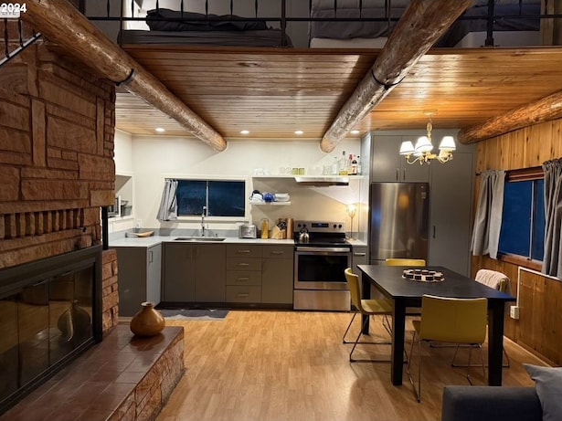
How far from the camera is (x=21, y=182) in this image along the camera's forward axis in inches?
79.7

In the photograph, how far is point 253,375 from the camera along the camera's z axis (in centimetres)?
327

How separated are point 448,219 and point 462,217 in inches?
7.7

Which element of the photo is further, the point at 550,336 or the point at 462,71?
the point at 550,336

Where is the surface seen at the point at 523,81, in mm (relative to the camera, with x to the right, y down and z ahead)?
(1871, -996, 2969)

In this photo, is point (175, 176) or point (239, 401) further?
point (175, 176)

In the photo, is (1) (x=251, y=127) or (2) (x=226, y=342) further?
(1) (x=251, y=127)

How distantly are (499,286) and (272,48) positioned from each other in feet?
9.31

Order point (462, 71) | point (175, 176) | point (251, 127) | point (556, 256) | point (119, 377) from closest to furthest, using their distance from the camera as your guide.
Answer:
point (119, 377) → point (462, 71) → point (556, 256) → point (251, 127) → point (175, 176)

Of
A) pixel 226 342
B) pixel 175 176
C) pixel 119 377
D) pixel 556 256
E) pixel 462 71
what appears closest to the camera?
pixel 119 377

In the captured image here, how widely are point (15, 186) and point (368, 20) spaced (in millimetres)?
2362

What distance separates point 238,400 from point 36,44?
8.97 feet

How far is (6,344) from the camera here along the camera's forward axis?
6.50 ft

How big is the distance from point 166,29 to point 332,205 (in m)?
3.68

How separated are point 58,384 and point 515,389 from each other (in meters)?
2.46

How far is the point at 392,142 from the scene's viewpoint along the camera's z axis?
5.08 metres

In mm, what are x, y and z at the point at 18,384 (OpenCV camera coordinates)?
(-1416, 937, 2050)

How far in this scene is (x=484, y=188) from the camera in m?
4.64

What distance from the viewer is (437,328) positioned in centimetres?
292

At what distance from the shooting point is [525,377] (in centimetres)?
335

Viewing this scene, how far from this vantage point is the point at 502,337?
3.05 meters

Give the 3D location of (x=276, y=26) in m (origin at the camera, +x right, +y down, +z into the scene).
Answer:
(-0.05, -2.08, 4.30)

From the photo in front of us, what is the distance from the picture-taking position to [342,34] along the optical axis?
2.88 metres
